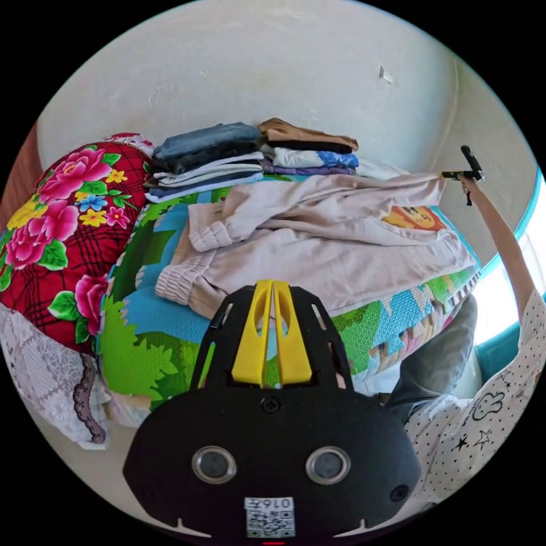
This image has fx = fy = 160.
As for the spot at pixel (339, 168) and the spot at pixel (250, 343), the farther away is the spot at pixel (339, 168).
The camera sees the spot at pixel (173, 209) at a depth of 410 mm.
The spot at pixel (164, 151) lies at roughly 336 mm from the camera.
